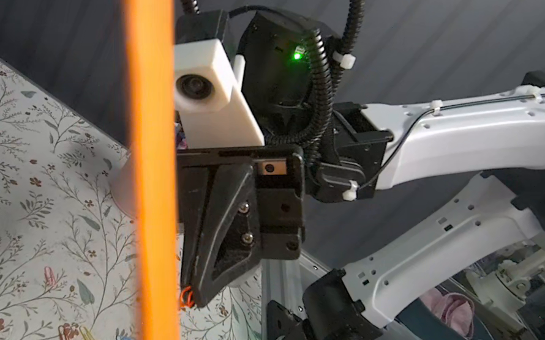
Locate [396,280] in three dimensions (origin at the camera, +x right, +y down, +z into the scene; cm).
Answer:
(13.6, 12.2, 53.4)

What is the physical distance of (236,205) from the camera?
0.809ft

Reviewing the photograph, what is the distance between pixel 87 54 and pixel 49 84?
0.338 ft

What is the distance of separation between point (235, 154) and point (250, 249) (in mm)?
56

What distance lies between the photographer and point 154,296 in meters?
0.081

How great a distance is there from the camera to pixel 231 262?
248 millimetres

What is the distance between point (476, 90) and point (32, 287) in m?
0.719

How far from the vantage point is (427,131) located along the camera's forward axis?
0.402 metres

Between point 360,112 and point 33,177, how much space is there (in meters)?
0.413

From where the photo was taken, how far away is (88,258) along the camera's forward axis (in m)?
0.475

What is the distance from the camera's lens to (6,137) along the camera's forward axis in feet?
1.694

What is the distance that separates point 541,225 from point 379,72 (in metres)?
0.336

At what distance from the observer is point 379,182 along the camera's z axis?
0.394 metres

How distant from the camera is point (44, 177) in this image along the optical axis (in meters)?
0.516

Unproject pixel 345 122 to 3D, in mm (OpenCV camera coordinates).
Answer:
(58, -38, 385)

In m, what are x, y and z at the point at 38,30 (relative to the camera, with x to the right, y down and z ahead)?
(-0.433, -0.245, 0.688)

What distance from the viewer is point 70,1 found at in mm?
671

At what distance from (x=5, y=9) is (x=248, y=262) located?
0.709 metres
